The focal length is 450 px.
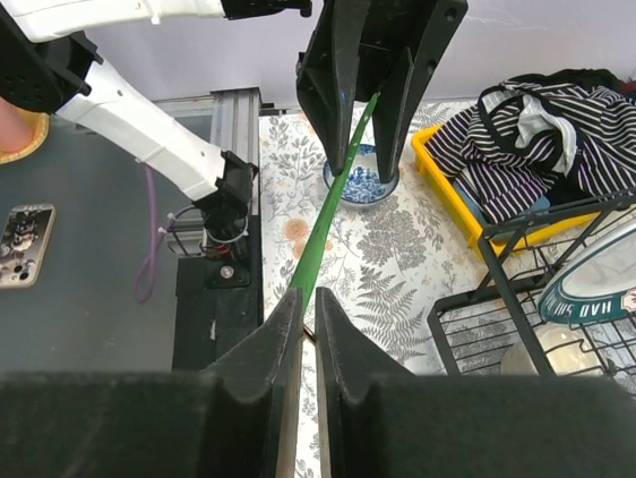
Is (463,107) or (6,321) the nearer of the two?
(6,321)

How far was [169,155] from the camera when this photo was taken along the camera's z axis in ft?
1.697

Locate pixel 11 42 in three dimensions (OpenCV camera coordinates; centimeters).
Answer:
(-25.5, -16.4, 36.4)

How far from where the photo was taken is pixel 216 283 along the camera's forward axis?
66.3 cm

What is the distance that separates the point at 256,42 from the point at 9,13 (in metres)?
0.483

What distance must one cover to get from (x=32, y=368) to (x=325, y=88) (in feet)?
1.897

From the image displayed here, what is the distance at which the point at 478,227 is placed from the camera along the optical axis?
0.638m

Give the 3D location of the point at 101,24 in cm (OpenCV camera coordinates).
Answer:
(-18.3, -18.1, 37.0)

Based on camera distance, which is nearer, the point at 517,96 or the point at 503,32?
the point at 517,96

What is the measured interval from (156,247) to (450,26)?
22.13 inches

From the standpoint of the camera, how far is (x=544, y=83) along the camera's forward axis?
2.308 feet

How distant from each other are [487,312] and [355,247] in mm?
212

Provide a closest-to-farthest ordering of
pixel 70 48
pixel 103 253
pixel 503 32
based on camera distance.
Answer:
pixel 70 48, pixel 103 253, pixel 503 32

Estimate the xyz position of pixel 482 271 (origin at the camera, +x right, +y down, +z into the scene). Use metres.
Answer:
(0.248, 0.049, 0.670)

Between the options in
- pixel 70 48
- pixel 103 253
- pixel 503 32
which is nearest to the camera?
pixel 70 48

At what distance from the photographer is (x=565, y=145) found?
57.9cm

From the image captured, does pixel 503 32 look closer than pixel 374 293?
No

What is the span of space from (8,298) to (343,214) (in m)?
0.530

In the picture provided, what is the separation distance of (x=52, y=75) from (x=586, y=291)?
525mm

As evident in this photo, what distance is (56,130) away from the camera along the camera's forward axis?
0.839m

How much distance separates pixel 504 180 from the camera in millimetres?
638

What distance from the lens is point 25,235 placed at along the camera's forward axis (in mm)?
710

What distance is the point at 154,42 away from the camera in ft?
2.523
